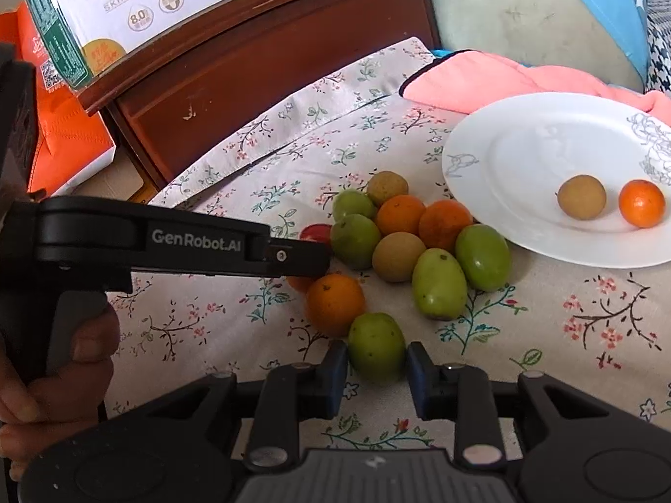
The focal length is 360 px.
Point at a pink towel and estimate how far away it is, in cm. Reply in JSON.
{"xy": [462, 82], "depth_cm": 32.0}
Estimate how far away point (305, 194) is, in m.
0.292
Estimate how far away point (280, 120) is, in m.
0.375
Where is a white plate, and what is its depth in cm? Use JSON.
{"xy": [508, 159], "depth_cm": 24.5}
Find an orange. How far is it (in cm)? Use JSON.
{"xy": [334, 298], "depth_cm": 18.0}
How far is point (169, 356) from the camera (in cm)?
21.6
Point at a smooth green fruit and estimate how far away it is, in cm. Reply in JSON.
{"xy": [483, 258], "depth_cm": 17.4}
